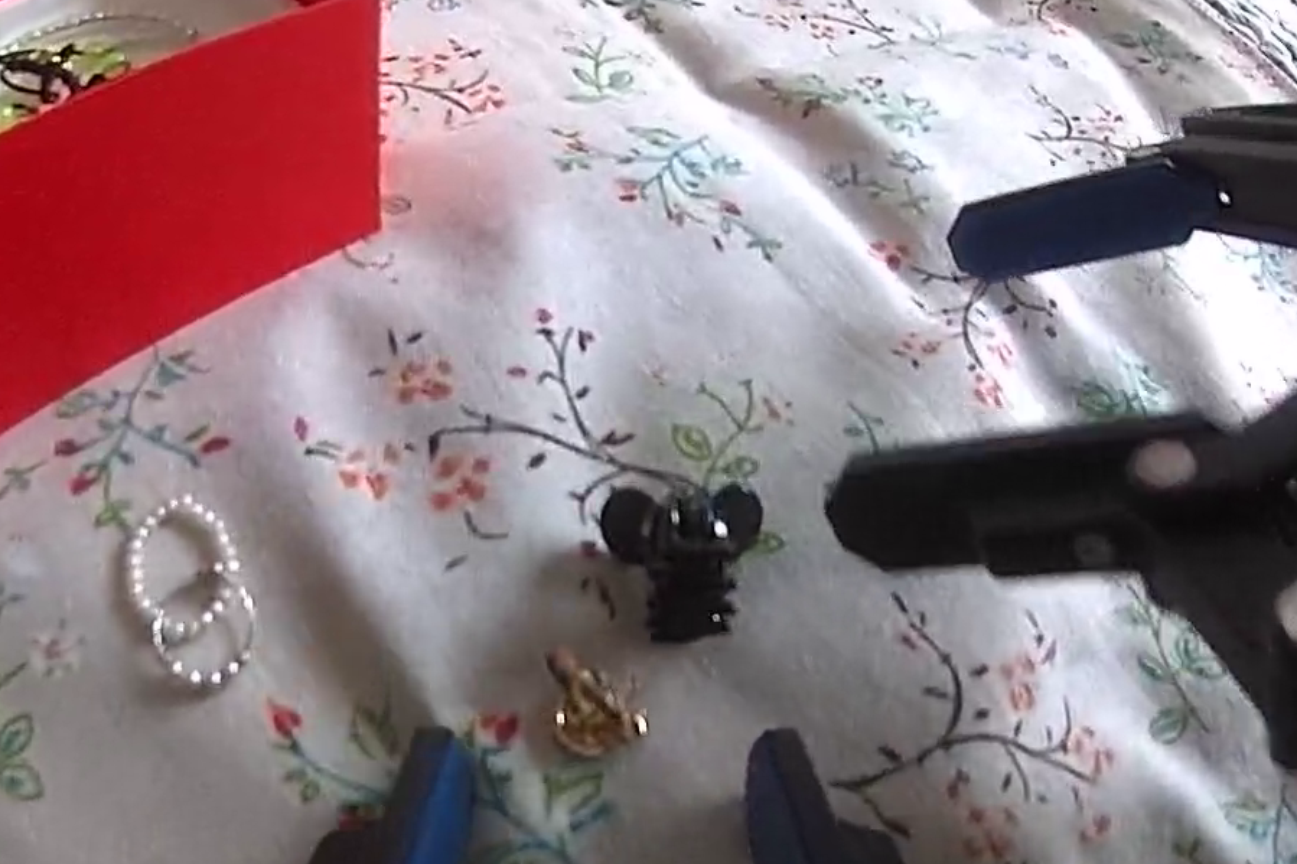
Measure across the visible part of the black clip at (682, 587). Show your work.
Actual span ≈ 2.3 cm
Edges: (678, 492), (685, 643)
Span in pixels = √((685 − 678)² + (643 − 492)²) = 151 px
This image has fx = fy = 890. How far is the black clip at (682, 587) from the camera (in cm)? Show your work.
Depth = focal length × actual span / span in pixels = 890 × 2.3 / 151 = 13.6 cm
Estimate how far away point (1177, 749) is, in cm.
13.9
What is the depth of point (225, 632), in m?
0.123
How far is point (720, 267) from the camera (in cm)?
17.7
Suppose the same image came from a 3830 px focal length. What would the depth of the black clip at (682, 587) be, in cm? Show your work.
Depth = focal length × actual span / span in pixels = 3830 × 2.3 / 151 = 58.3 cm
